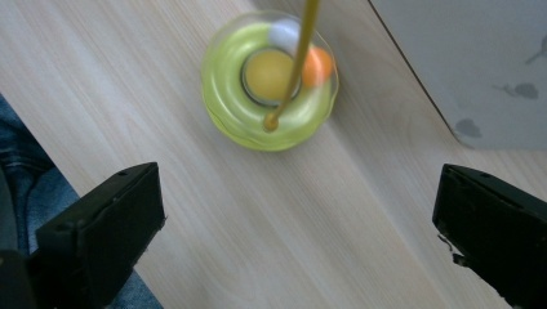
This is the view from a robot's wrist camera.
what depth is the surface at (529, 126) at 168 mm.
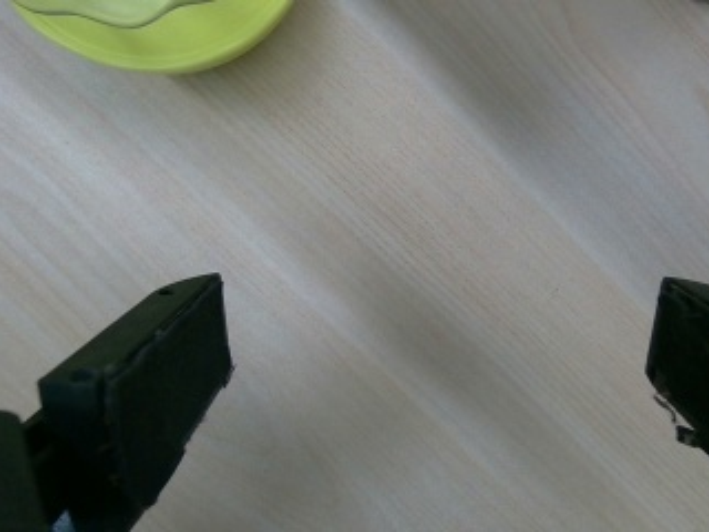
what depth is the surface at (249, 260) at 169 mm.
